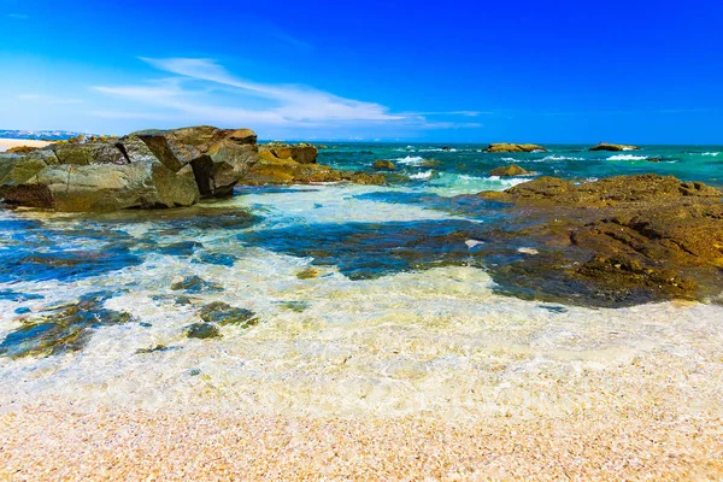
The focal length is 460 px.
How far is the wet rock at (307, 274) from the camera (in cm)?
750.0
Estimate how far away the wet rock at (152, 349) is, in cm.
466.0
